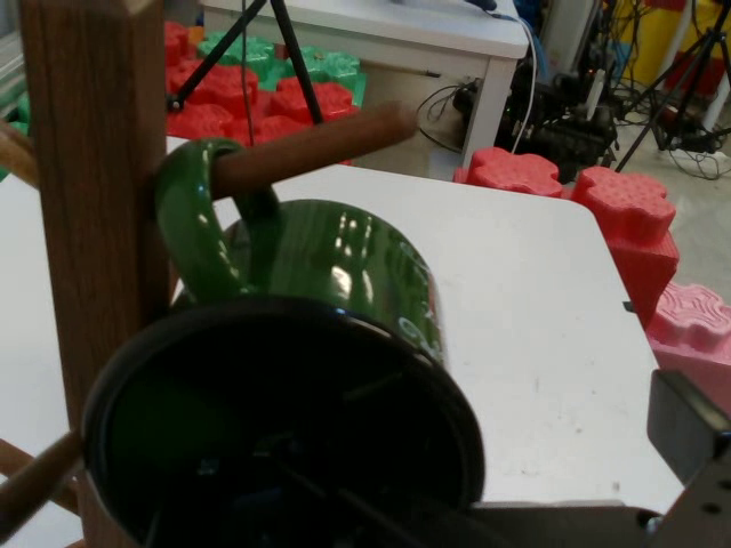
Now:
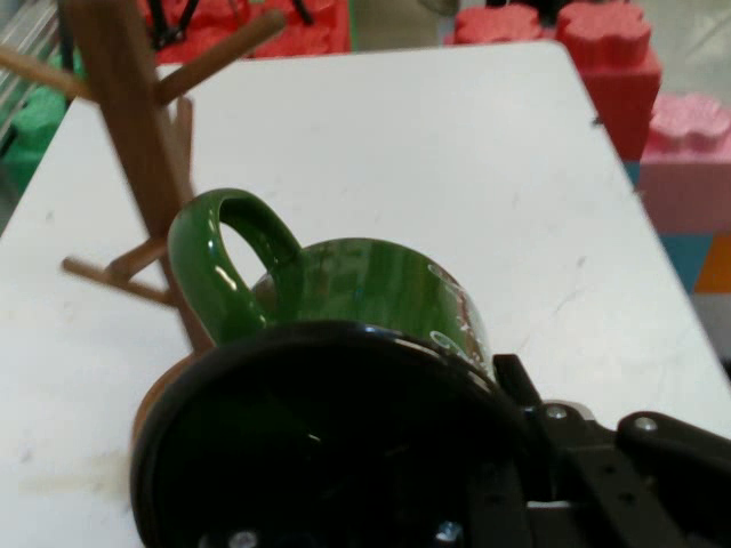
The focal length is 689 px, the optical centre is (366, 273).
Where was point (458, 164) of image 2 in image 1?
[473, 321]
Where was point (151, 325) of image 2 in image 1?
hidden
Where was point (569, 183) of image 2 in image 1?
[602, 372]
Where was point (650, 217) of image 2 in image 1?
hidden
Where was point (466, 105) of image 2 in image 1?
[486, 252]
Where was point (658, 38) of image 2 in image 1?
hidden
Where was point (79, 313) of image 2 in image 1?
out of view
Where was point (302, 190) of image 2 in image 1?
hidden
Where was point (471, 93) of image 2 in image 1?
[491, 239]
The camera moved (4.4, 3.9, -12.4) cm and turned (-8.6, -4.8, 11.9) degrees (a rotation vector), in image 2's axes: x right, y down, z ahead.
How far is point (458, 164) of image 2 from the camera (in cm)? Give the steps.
Match in image 1: (473, 321)
Lens distortion: small
Without the rotation = (473, 321) rotated by (8.6, 4.8, -11.9) degrees = (530, 188)
Shift in x = 530 − 458 = 72 px
Pixels from centre = 530 − 366 = 164 px
Depth = (focal length × move right − pixels from centre × move ahead) ÷ shift = (689 × 4.4 − 164 × (-12.4)) ÷ 72 = (3031.6 − (-2033.6)) ÷ 72 = 5065.2 ÷ 72 = 70.3 cm
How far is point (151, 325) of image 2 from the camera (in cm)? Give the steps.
Match in image 1: hidden, so can't triangulate
Depth ≈ 57.2 cm
